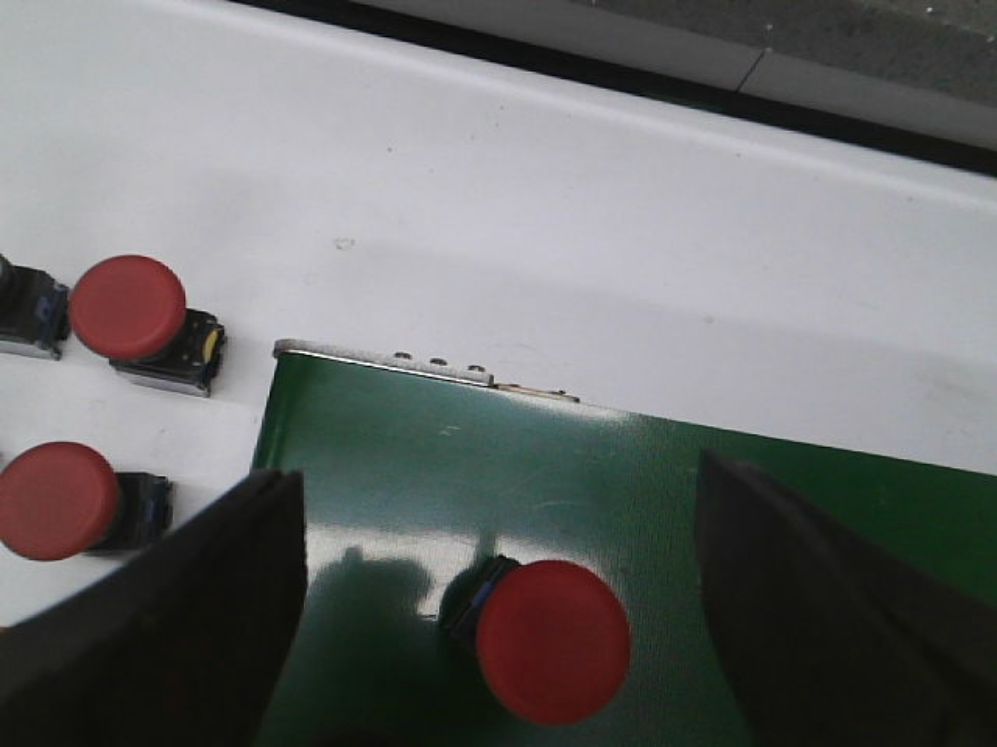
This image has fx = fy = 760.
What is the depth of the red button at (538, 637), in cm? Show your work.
Actual size ≈ 3.5 cm
Endpoints: (485, 680), (607, 583)
Size in the image = sqrt((607 - 485)^2 + (680 - 583)^2) = 156 px
Distance = focal length * actual size / size in the image = 760 * 3.5 / 156 = 17.1 cm
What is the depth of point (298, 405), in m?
0.27
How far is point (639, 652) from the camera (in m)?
0.26
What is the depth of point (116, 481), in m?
0.25
